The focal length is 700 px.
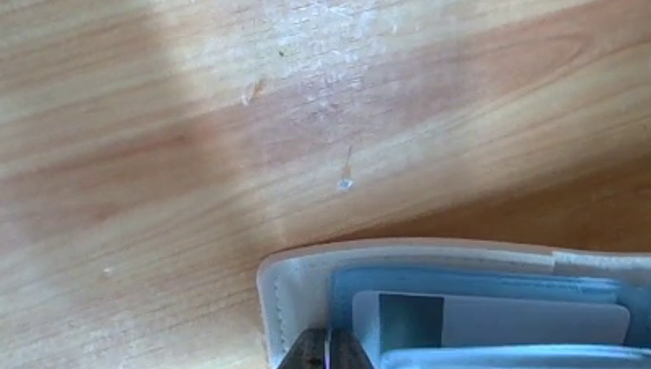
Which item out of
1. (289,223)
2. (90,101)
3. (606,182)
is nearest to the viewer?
(90,101)

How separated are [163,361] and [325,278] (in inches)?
1.48

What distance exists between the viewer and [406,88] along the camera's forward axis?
0.417 feet

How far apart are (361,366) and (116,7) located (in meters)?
0.068

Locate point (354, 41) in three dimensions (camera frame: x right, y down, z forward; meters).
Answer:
(0.005, -0.024, 0.120)

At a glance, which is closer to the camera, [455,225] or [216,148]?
[216,148]

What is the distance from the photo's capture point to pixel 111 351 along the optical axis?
13.6 centimetres

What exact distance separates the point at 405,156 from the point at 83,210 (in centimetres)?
5.9

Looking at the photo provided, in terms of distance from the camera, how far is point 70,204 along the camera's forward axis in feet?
0.388

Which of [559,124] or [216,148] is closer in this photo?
[216,148]

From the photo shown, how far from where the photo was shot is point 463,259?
5.58 inches

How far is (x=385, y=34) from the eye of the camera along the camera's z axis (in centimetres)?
12.1

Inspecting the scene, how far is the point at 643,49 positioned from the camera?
0.457 feet

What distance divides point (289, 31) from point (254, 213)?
0.112 ft

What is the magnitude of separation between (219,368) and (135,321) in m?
0.023

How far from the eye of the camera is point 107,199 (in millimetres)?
120

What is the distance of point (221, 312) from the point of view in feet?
0.459

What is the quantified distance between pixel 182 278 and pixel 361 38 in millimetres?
55

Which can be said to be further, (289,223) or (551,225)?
(551,225)

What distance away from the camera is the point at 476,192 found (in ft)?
0.474

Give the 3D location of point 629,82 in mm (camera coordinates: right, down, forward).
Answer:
(61, -20, 142)

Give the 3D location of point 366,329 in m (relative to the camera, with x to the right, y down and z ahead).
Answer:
(0.008, 0.030, 0.144)

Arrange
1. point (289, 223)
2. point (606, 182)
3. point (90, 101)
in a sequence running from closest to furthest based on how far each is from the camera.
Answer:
point (90, 101) < point (289, 223) < point (606, 182)
